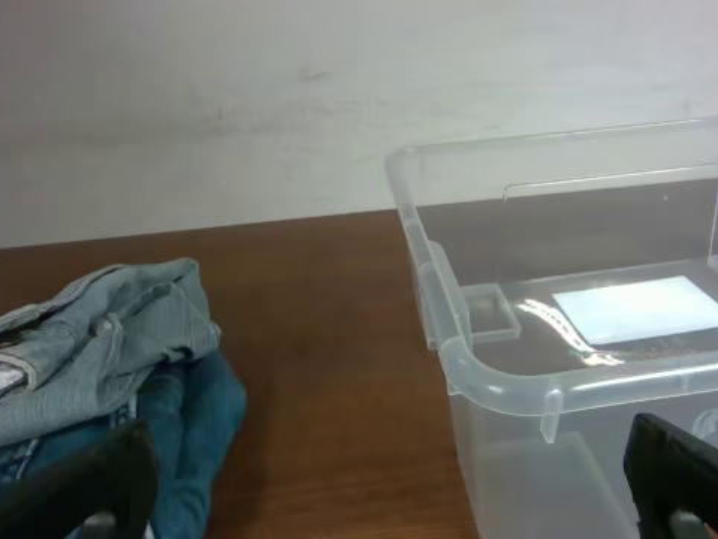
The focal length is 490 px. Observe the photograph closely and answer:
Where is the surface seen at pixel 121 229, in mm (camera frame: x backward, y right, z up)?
(-639, -300, 51)

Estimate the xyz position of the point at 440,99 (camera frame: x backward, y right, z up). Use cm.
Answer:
(-55.9, 9.5, 19.8)

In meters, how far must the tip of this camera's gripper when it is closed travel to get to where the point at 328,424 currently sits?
0.239

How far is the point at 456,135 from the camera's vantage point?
0.581 meters

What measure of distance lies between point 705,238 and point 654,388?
34.6 centimetres

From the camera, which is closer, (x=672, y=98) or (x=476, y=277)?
(x=476, y=277)

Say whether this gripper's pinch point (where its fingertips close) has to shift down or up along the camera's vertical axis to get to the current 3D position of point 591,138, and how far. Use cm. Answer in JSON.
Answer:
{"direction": "up", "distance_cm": 13.6}

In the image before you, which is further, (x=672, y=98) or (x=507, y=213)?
(x=672, y=98)

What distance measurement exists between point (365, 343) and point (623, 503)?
221mm

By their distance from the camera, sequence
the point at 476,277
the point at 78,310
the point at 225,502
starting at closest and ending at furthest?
the point at 225,502 → the point at 78,310 → the point at 476,277

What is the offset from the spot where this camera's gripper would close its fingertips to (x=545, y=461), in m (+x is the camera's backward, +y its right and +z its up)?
(-0.098, 0.070, -0.045)

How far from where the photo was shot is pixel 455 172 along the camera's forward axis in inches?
14.93

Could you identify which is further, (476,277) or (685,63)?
(685,63)

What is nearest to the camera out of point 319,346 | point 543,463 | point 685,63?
point 543,463

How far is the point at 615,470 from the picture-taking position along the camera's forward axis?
0.642 ft

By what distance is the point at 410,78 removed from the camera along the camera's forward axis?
54.8 cm

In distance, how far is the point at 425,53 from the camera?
0.534 m

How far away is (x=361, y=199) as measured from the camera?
62.3 cm

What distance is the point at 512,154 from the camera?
1.217 ft

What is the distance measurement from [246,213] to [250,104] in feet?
0.447

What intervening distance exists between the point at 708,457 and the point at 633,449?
0.070 ft

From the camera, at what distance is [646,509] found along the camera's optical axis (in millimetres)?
85

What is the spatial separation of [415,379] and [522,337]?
95 millimetres

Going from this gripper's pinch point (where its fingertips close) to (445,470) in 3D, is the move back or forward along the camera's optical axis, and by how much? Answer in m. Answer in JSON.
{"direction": "forward", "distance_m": 0.188}

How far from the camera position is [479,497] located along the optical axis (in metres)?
0.229

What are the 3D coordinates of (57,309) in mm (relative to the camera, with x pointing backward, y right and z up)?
(-320, -191, -25)

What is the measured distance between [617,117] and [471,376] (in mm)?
533
